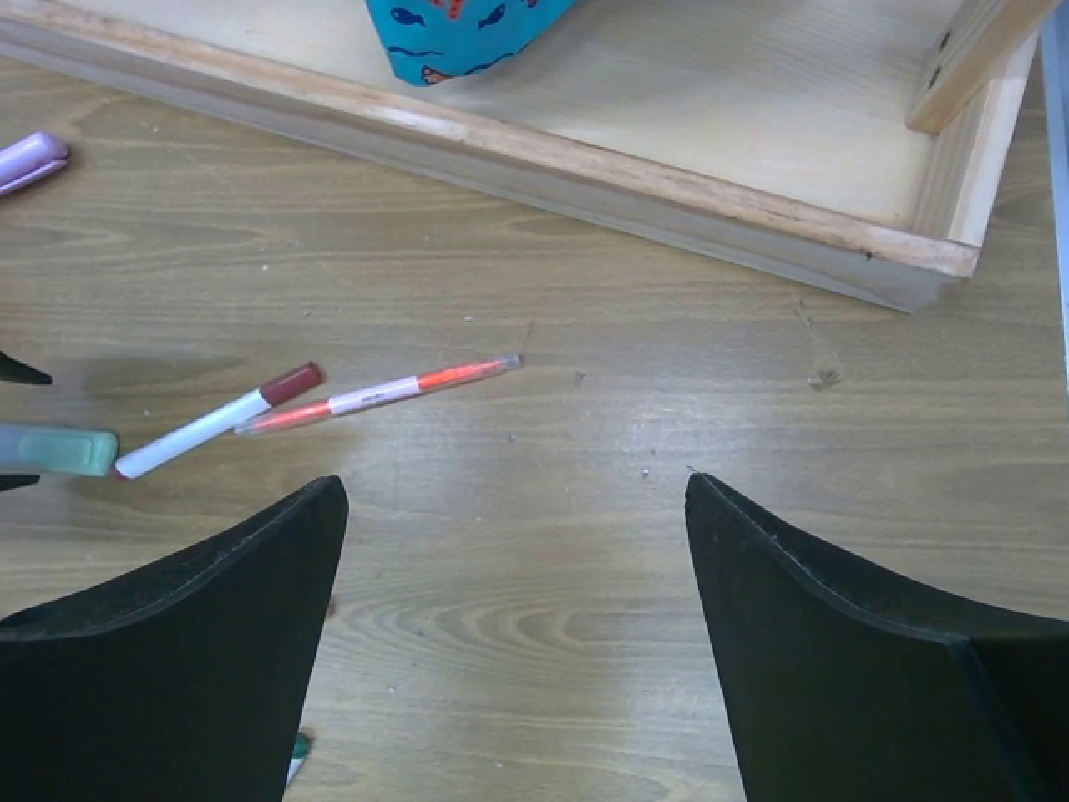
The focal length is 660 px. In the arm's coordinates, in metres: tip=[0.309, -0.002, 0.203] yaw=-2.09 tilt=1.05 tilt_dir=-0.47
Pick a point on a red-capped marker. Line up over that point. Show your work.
Red-capped marker: pixel (284, 388)
Where the gripper would land: (558, 508)
Error right in the picture ≈ -0.144 m
Error up in the picture ≈ 0.064 m
Picture right, in the arm's axes = (cos(yaw), sin(yaw)) = (cos(-2.09), sin(-2.09)) = (-0.496, -0.868)
Picture up, in the arm's axes = (-sin(yaw), cos(yaw)) = (0.868, -0.496)
Move = error right × picture right + error up × picture up = -0.144 × (-0.496, -0.868) + 0.064 × (0.868, -0.496) = (0.127, 0.093) m
Target = tip + move = (0.309, -0.002) + (0.127, 0.093) = (0.436, 0.091) m
Length of the move = √(0.127² + 0.093²) = 0.157 m
Lined up before moving (within 0.02 m)? 0.157 ≥ 0.02, so no
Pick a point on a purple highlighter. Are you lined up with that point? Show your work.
Purple highlighter: pixel (35, 157)
Where the gripper would land: (558, 508)
Error right in the picture ≈ -0.293 m
Error up in the picture ≈ 0.199 m
Picture right, in the arm's axes = (cos(yaw), sin(yaw)) = (cos(-2.09), sin(-2.09)) = (-0.496, -0.868)
Picture up, in the arm's axes = (-sin(yaw), cos(yaw)) = (0.868, -0.496)
Move = error right × picture right + error up × picture up = -0.293 × (-0.496, -0.868) + 0.199 × (0.868, -0.496) = (0.318, 0.156) m
Target = tip + move = (0.309, -0.002) + (0.318, 0.156) = (0.627, 0.154) m
Length of the move = √(0.318² + 0.156²) = 0.354 m
Lined up (within 0.02 m)? 0.354 ≥ 0.02, so no
